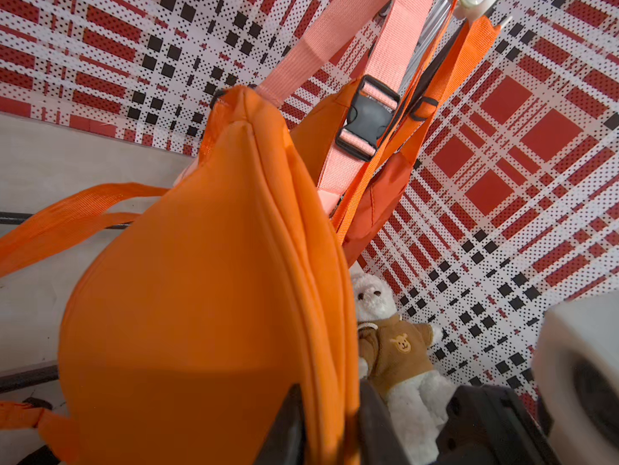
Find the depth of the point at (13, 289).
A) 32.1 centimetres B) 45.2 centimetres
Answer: A
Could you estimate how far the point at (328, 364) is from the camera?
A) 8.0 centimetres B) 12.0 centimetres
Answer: A
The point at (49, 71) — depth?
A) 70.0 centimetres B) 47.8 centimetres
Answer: B
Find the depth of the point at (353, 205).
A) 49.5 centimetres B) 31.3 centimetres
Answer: B
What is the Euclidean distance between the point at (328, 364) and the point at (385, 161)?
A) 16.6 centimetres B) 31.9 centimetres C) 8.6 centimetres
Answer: B
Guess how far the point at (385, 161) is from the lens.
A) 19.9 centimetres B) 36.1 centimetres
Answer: B
